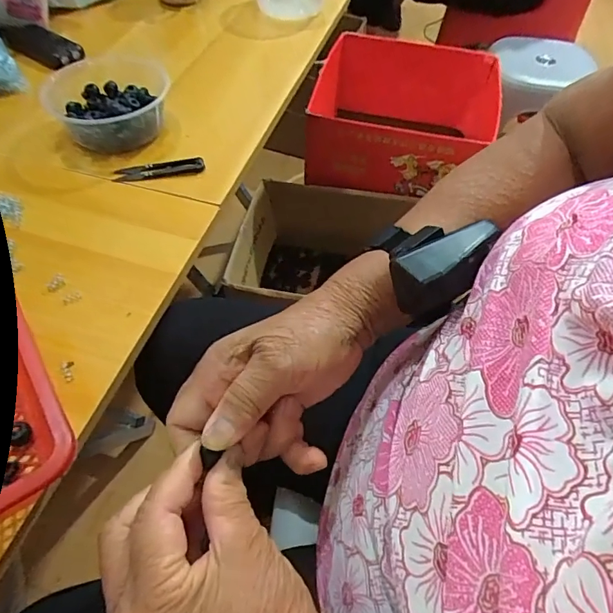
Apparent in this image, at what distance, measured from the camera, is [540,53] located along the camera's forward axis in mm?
1148

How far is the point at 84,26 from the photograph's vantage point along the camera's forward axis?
0.731 metres

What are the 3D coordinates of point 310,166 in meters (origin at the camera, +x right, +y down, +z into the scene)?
(0.008, -0.282, 0.916)

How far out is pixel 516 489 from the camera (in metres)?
0.150

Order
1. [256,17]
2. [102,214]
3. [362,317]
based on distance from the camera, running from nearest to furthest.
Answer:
[362,317], [102,214], [256,17]

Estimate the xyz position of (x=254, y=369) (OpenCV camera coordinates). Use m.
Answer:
(-0.027, 0.033, 0.240)

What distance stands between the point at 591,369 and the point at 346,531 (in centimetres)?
17.1

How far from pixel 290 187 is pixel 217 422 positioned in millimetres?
772

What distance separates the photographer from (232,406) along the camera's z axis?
239 millimetres

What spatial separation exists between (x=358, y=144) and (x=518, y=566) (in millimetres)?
819

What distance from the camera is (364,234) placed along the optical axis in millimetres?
1049

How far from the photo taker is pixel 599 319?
154 millimetres

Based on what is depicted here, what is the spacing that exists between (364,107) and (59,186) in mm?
959

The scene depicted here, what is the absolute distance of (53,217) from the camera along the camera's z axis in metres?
0.475

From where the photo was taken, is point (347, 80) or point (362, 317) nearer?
point (362, 317)

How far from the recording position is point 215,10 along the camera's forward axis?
2.735ft

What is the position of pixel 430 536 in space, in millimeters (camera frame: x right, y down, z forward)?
(52, 97, 192)

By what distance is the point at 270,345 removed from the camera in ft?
0.793

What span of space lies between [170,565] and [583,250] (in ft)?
0.704

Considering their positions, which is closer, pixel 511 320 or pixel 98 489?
pixel 511 320

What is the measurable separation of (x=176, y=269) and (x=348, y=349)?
23.9 centimetres

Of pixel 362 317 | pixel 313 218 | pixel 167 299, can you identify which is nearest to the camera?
pixel 362 317

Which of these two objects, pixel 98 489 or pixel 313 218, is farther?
pixel 313 218
